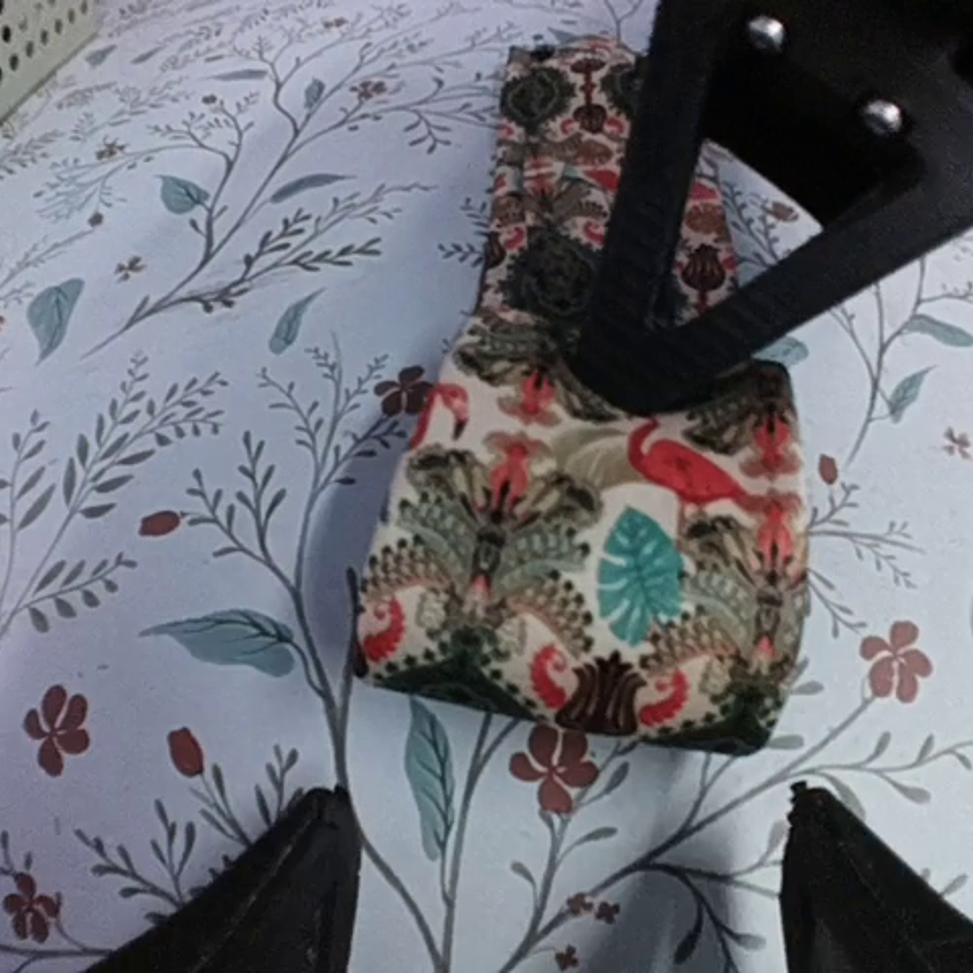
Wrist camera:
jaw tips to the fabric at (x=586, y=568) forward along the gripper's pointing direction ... 1.3 centimeters
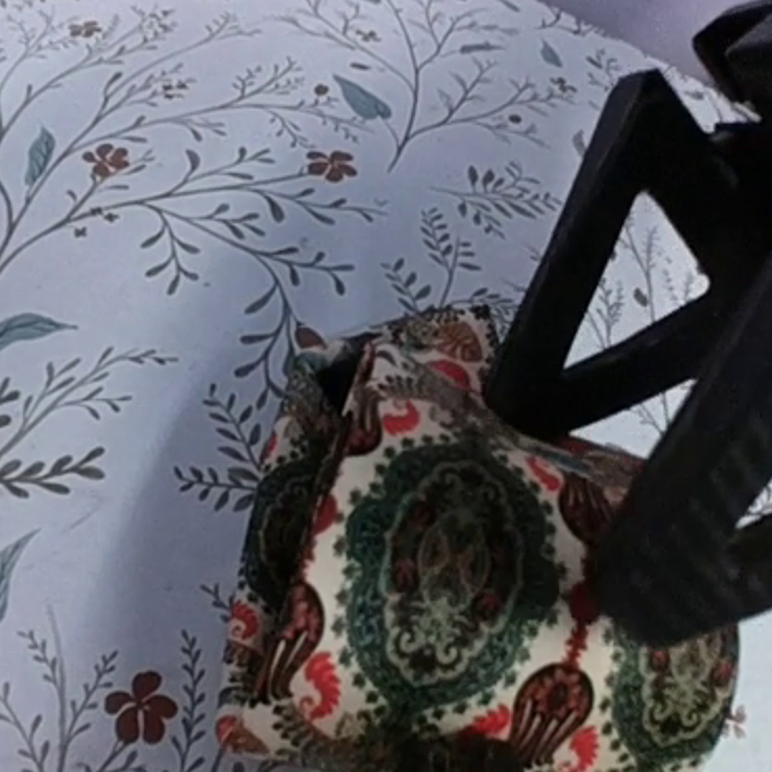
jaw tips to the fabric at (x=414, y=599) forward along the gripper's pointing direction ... 0.7 centimeters
